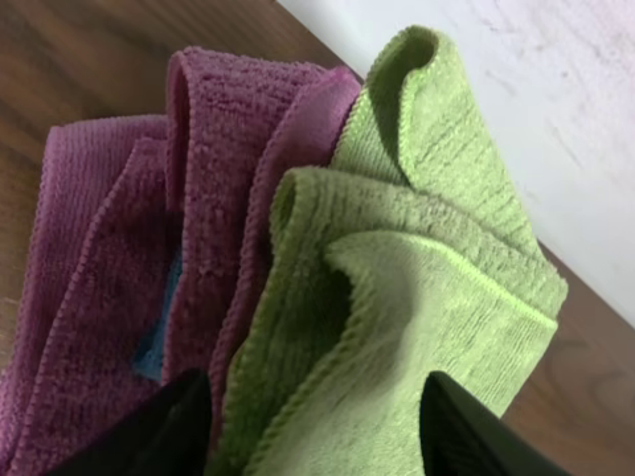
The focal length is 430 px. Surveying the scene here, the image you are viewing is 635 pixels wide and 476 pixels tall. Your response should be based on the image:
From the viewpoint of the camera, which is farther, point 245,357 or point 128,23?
point 128,23

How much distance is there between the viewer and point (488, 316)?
6.17 inches

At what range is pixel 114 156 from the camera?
0.475ft

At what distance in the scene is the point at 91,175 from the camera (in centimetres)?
14.1

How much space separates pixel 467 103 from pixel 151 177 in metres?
0.108

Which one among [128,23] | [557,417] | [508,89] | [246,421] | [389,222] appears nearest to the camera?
[246,421]

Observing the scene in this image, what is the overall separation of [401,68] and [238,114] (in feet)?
0.174

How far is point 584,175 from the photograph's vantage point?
374 mm

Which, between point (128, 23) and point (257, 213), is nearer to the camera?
point (257, 213)

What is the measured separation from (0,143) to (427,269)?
0.554 ft

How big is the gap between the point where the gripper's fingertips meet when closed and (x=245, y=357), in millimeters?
16

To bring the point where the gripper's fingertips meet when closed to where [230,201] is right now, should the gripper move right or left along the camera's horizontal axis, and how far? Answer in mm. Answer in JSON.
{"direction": "left", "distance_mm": 21}

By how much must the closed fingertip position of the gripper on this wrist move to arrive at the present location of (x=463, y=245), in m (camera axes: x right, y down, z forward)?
(0.049, -0.032, 0.043)

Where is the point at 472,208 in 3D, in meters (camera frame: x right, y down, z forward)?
(0.055, -0.010, 0.152)

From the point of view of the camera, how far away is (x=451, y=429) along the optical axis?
74 mm

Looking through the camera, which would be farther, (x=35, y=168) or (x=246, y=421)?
(x=35, y=168)

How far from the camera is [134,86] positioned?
0.659ft

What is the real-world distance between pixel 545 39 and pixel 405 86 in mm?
213

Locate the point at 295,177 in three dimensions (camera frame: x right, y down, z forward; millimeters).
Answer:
(-5, -15, 104)

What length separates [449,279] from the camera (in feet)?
0.437

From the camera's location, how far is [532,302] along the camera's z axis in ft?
0.568

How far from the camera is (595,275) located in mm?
507

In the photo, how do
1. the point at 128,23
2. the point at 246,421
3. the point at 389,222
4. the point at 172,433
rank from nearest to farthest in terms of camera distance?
the point at 172,433 < the point at 246,421 < the point at 389,222 < the point at 128,23

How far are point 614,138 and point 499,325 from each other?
253 millimetres

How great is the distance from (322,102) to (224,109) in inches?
1.16

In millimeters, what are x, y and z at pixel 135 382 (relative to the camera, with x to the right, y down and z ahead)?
(-60, 48, 141)

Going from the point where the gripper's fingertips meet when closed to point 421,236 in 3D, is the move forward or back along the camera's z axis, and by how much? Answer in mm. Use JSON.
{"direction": "forward", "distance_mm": 26}
